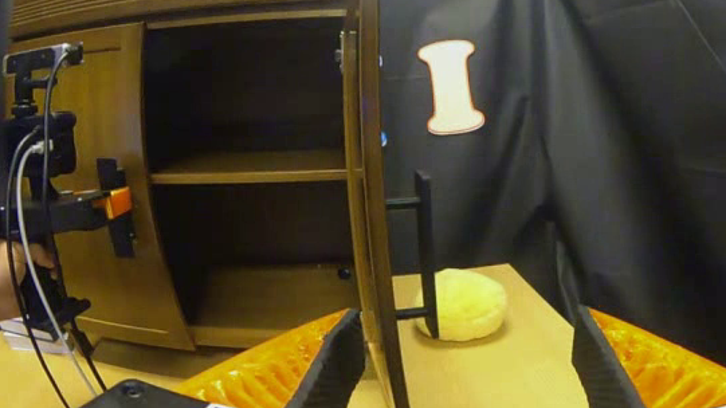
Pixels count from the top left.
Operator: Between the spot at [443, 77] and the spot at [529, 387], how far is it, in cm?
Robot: 99
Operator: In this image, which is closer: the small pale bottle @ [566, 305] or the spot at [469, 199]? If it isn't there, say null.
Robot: null
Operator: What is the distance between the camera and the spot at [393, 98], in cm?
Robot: 121
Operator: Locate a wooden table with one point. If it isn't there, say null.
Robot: [482, 407]
